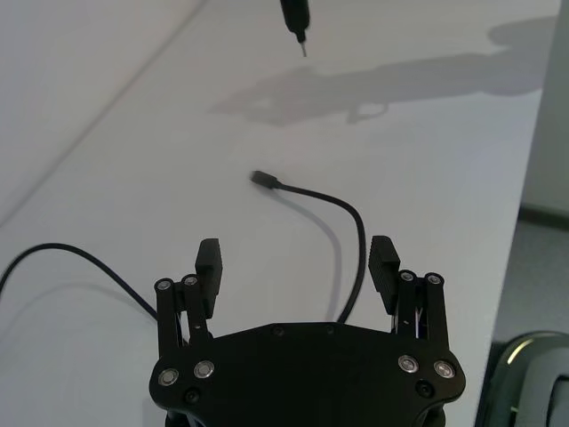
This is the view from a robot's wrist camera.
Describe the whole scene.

A black two-fingered gripper reaches over a white surface, with a black cable lying between its open fingers and more black cable at the left. A dark pointed tool tip comes in from the top, and a broad shadow falls across the surface. At the right, past the surface's edge, are a grey floor and part of a rounded grey-green object.

is the plug at (261, 178) nearer to camera compared to the surface at (252, 293)

No.

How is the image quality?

Dim and slightly soft

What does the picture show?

An open black robot gripper above a white surface with black cable on it.

